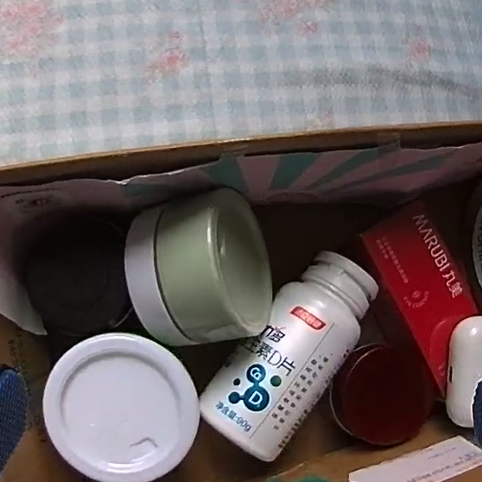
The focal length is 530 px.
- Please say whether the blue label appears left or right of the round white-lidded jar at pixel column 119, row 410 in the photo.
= right
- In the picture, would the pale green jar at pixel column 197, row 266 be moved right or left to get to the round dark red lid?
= right
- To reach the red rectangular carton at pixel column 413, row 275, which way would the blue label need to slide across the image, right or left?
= right
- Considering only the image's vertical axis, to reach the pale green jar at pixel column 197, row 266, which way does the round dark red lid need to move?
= up
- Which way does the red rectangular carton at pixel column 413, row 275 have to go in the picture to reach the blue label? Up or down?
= down
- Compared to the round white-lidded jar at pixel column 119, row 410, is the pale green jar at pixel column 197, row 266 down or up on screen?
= up
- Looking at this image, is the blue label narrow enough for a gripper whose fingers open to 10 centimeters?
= yes
